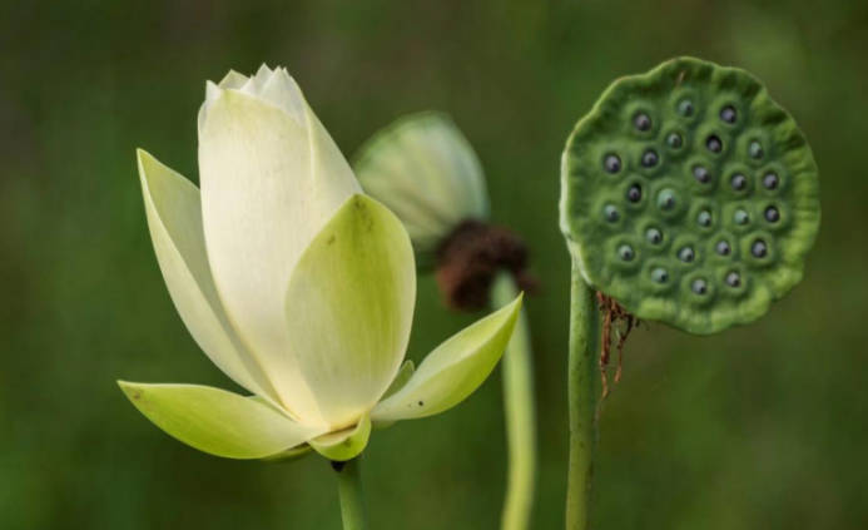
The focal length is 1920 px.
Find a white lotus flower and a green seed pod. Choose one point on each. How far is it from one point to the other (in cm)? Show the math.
White lotus flower: pixel (293, 288), depth ≈ 67.3 cm
Green seed pod: pixel (689, 196), depth ≈ 70.5 cm
Difference across the image ≈ 14.7 cm
Depth difference = 70.5 − 67.3 = 3.2 cm
Total distance = √(difference across the image² + depth difference²) = √(14.7² + 3.2²) = 15.0 cm
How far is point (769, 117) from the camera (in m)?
0.693
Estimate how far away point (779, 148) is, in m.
0.696
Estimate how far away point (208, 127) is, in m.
0.705
